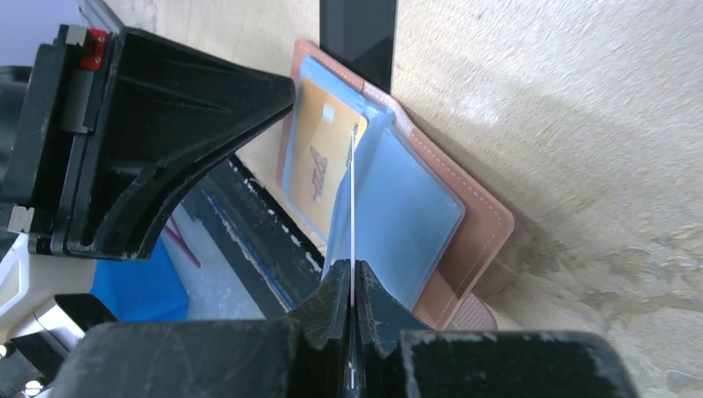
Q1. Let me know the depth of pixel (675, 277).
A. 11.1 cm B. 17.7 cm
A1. A

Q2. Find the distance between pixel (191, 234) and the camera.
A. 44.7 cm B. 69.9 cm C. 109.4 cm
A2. A

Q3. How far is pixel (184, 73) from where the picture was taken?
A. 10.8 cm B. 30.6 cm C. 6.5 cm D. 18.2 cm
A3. D

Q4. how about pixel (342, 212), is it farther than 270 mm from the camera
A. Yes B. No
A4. B

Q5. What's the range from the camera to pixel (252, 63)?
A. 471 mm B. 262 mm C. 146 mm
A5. B

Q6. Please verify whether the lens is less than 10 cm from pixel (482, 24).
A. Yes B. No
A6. B

